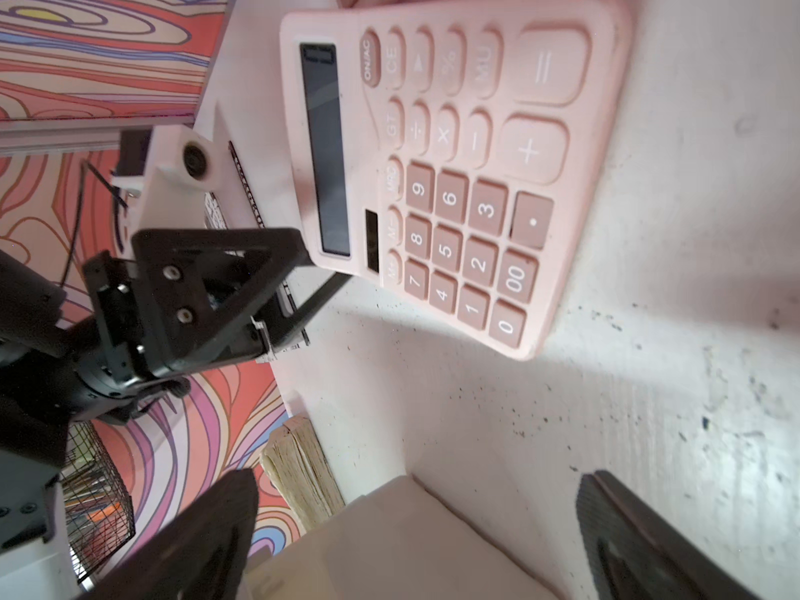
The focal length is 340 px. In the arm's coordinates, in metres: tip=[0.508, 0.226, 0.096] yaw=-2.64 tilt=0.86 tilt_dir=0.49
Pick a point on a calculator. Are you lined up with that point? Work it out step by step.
Calculator: pixel (451, 103)
Where the gripper would land, going straight down: (571, 368)
Offset right in the picture ≈ -0.055 m
Offset up in the picture ≈ 0.094 m
Picture right, in the arm's axes = (cos(yaw), sin(yaw)) = (cos(-2.64), sin(-2.64)) = (-0.877, -0.481)
Picture up, in the arm's axes = (-sin(yaw), cos(yaw)) = (0.481, -0.877)
Move = offset right × picture right + offset up × picture up = -0.055 × (-0.877, -0.481) + 0.094 × (0.481, -0.877) = (0.093, -0.056) m
New position = tip + move = (0.508, 0.226) + (0.093, -0.056) = (0.601, 0.170) m
Length of the move = √(0.093² + (-0.056)²) = 0.109 m
Lined up (within 0.02 m)? 0.109 ≥ 0.02, so no
